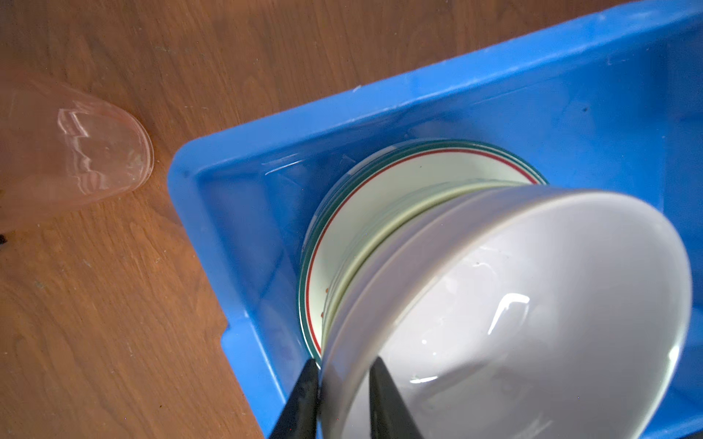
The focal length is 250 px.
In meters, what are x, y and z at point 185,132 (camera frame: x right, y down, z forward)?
(-0.119, -0.067, 0.184)

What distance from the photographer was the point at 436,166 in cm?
15.8

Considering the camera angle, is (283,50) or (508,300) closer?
(508,300)

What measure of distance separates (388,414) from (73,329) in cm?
28.8

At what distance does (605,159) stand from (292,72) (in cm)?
26.7

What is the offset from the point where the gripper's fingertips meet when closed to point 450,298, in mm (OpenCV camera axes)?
(59, -15, 42)

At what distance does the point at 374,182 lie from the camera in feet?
0.507

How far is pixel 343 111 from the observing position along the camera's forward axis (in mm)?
98

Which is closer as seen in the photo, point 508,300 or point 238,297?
point 238,297

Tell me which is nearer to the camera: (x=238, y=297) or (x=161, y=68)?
(x=238, y=297)

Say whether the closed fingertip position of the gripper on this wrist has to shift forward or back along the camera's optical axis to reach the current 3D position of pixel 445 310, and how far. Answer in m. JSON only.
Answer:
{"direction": "forward", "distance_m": 0.044}

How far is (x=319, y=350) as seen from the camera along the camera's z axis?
0.573ft

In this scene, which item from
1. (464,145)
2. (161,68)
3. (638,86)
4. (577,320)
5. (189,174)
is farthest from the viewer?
(638,86)

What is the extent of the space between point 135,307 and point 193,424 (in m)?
0.126

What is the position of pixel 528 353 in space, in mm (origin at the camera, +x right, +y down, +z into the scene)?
(101, 64, 136)

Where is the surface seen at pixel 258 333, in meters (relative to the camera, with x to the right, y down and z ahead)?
(-0.042, 0.047, 0.119)

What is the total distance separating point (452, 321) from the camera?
5.53 inches

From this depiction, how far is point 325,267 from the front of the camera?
16.7 centimetres

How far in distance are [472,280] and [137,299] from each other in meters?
0.259

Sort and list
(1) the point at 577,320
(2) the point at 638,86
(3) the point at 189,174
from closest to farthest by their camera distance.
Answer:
(3) the point at 189,174
(1) the point at 577,320
(2) the point at 638,86

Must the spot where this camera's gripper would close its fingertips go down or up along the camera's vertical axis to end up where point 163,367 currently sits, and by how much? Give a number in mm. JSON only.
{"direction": "down", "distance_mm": 68}

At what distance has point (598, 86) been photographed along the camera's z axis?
19.5 centimetres

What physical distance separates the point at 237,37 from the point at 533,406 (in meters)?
0.281

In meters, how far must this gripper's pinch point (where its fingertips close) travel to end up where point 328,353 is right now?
0.010

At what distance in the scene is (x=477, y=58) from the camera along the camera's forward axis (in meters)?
0.098

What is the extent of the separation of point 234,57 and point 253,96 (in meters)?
0.026

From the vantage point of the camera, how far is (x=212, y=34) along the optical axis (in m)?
0.172
